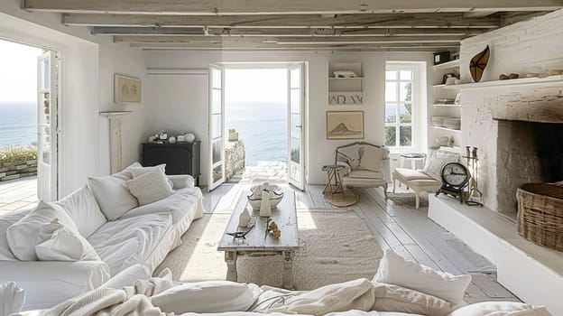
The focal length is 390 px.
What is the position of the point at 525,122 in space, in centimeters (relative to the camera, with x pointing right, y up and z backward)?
(260, 38, -413)

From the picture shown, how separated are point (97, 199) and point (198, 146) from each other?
3.29 meters

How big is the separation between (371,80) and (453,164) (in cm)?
264

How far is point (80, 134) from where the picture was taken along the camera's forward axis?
486 centimetres

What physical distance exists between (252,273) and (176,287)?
172 centimetres

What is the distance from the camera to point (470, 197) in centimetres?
470

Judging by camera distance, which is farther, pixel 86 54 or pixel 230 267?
pixel 86 54

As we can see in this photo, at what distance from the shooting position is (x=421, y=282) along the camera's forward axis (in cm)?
165

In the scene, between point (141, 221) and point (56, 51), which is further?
point (56, 51)

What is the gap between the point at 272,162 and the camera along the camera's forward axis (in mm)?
10859

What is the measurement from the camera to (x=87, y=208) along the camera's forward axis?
3.30 metres

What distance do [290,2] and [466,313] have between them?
2.77 meters

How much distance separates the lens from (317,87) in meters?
6.85

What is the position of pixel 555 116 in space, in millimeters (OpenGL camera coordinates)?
(2344, 351, -3312)

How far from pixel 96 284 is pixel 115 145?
3.59 metres

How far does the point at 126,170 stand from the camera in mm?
4312

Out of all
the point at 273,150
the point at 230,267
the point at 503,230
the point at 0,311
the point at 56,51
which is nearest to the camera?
the point at 0,311

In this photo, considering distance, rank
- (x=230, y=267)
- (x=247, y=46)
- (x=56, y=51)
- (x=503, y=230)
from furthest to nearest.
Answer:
(x=247, y=46)
(x=56, y=51)
(x=503, y=230)
(x=230, y=267)

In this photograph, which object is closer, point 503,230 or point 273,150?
point 503,230

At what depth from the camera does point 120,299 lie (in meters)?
1.46

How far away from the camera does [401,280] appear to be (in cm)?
168

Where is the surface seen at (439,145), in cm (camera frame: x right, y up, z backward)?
(278, 21, -679)

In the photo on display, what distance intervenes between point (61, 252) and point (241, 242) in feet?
3.98
